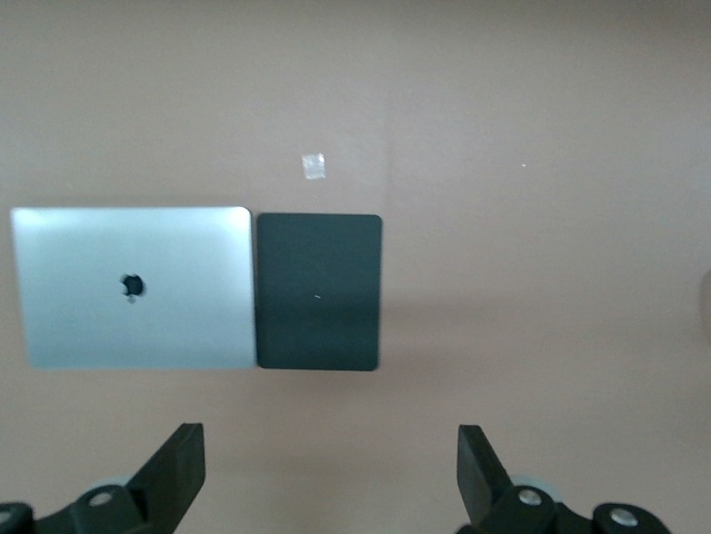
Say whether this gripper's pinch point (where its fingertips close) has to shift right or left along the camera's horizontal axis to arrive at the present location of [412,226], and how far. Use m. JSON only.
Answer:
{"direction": "right", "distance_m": 0.079}

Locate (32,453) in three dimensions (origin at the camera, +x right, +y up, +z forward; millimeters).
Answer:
(-455, -253, 597)

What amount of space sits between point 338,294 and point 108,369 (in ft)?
1.080

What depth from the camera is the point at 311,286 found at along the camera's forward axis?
562 millimetres

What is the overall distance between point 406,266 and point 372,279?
0.046 metres

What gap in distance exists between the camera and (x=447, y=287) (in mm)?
563

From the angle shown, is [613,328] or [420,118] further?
[613,328]

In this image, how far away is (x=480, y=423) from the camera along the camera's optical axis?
58.8cm

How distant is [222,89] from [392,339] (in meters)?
0.384

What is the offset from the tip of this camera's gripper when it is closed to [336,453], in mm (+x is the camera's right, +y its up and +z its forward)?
(-21, -189, 430)

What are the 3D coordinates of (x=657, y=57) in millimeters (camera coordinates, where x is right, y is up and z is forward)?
(365, 262, 523)

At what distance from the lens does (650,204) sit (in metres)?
0.547

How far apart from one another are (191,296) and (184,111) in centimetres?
23.2

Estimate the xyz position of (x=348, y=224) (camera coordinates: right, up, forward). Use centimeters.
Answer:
(-1.4, 6.1, 55.1)

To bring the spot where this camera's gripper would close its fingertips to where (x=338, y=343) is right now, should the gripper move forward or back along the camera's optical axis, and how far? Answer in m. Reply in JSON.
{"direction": "forward", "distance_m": 0.407}

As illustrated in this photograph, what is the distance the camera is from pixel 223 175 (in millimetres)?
545

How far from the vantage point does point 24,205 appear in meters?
0.551

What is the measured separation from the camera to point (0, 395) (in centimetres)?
58.5

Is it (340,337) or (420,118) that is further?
(340,337)

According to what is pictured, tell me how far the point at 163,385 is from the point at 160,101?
37.0 centimetres

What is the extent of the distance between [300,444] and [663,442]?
502mm

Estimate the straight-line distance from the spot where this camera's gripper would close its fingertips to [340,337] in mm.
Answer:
407

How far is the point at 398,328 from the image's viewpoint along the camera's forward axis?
57.0 cm

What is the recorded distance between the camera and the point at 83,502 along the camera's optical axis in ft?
0.341
